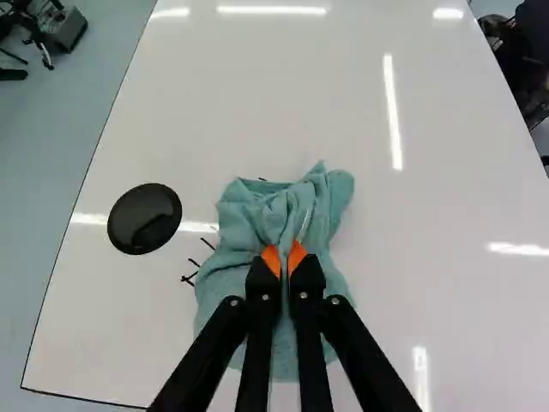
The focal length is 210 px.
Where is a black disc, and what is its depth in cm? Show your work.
Position in the image: (146, 216)
Opposite edges: (116, 247), (172, 190)
Size in the image = √((172 − 116)² + (247 − 190)²) = 80 px
Actual size ≈ 8.9 cm
Depth = focal length × actual size ÷ size in the image = 210 × 8.9 ÷ 80 = 23.4 cm
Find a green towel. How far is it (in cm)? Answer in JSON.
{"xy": [262, 214], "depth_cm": 17.1}
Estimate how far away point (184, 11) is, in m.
0.364
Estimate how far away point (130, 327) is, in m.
0.207
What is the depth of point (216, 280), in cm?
16.7
